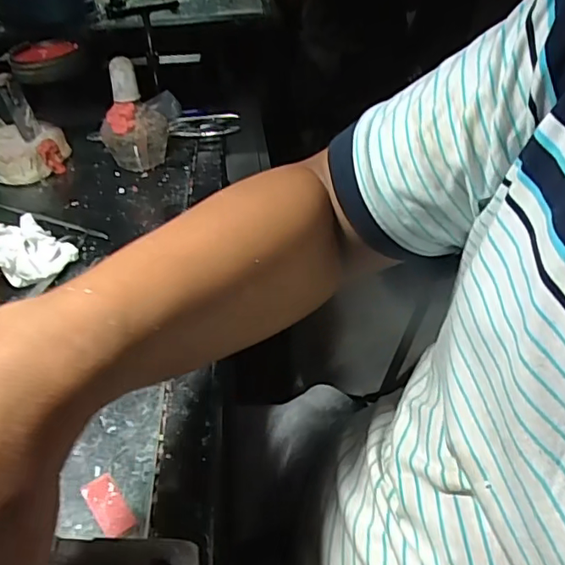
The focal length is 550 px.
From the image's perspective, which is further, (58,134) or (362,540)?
(58,134)

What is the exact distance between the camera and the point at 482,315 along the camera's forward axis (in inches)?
10.39

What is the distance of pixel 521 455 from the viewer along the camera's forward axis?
0.763ft

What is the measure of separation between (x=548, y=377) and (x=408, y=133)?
0.505 feet

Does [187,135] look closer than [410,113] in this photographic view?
No

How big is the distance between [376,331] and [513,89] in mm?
1134

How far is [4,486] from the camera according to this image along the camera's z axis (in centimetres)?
17.7

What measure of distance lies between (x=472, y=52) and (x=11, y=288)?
39.5 centimetres

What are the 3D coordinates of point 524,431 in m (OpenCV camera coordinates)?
(0.101, 0.062, 0.231)

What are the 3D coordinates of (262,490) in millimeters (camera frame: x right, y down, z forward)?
(-17, 176, 472)

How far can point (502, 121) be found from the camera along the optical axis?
276mm

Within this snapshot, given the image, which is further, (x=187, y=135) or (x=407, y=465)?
(x=187, y=135)

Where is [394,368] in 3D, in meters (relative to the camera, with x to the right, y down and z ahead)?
(0.263, 0.201, 1.298)

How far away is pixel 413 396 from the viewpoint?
36.2 centimetres

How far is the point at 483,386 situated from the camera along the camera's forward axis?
0.264 metres

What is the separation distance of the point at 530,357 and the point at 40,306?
0.658ft

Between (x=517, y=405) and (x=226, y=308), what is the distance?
0.461 ft

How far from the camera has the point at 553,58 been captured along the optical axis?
0.847ft

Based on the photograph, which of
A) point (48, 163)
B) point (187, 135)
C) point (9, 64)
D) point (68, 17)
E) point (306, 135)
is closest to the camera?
point (9, 64)

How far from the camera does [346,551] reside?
31.9 centimetres

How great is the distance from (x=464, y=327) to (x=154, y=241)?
161mm

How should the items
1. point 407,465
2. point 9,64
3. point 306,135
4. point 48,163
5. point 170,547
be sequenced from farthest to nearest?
point 306,135 → point 48,163 → point 9,64 → point 407,465 → point 170,547

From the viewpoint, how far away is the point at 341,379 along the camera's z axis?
1.402 metres
